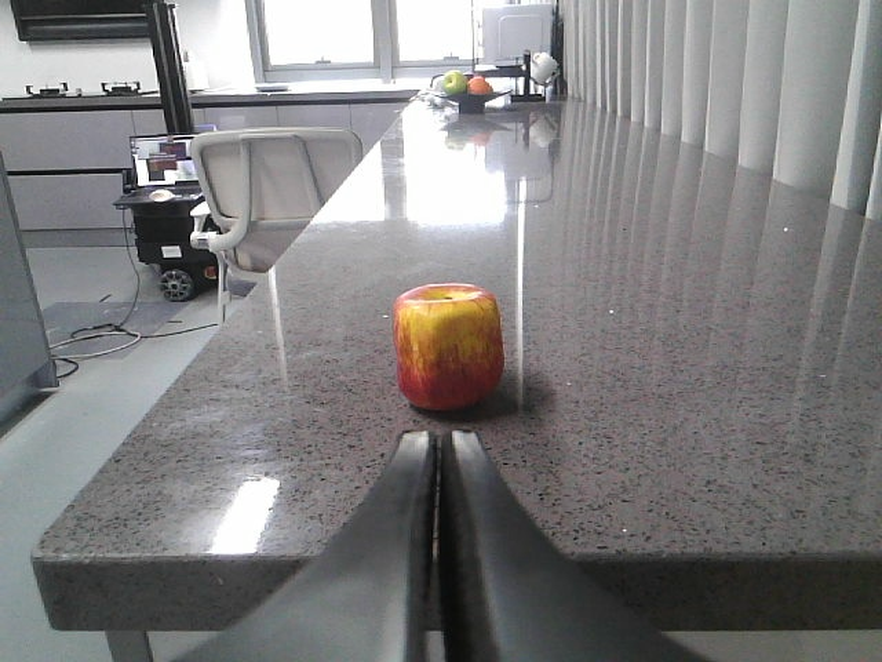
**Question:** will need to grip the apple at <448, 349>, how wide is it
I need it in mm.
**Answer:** 61 mm.

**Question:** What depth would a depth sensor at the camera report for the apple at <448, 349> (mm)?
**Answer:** 367 mm.

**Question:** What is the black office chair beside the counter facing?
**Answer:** The chair isn't black; it's whitish.

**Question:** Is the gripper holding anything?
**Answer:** No, the gripper doesn't appear to be holding anything.

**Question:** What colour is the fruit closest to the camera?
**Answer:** It is red and yellow.

